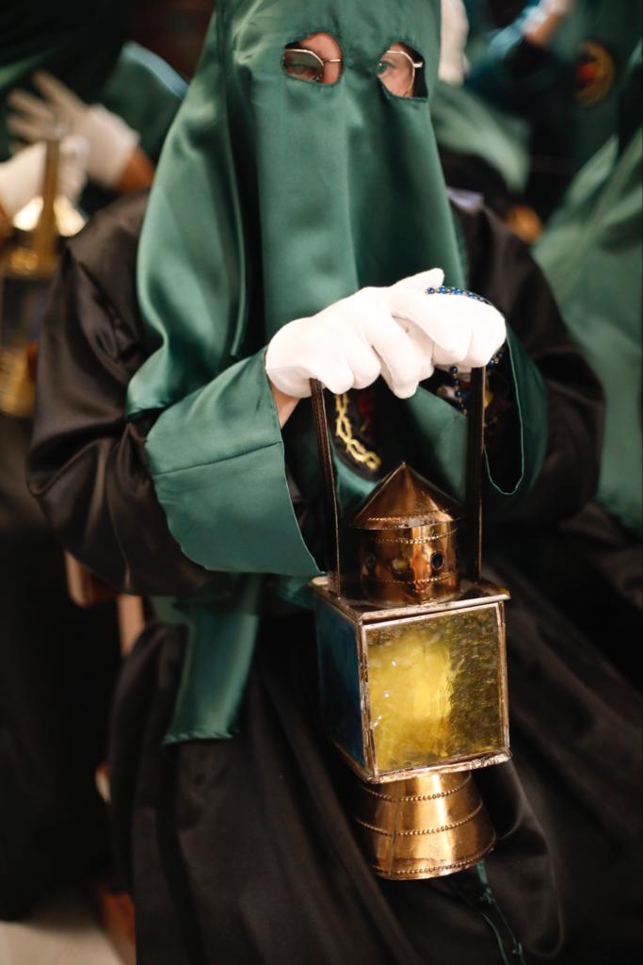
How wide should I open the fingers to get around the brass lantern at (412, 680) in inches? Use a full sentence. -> Width-wise, the brass lantern at (412, 680) comes in at 5.8 inches.
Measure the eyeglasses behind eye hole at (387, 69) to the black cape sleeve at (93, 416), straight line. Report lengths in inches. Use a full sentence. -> As the crow flies, the eyeglasses behind eye hole at (387, 69) to the black cape sleeve at (93, 416) is 15.5 inches.
